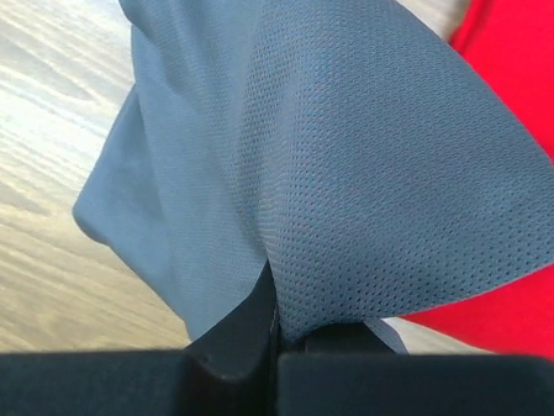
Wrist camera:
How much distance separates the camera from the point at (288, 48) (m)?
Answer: about 0.122 m
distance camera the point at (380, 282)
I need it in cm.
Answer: about 9.3 cm
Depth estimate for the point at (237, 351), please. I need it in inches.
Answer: about 3.1 in
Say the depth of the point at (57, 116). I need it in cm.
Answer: about 26.9 cm
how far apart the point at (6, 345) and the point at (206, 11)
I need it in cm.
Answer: about 25.7 cm
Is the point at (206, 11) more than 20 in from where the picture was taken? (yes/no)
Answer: no
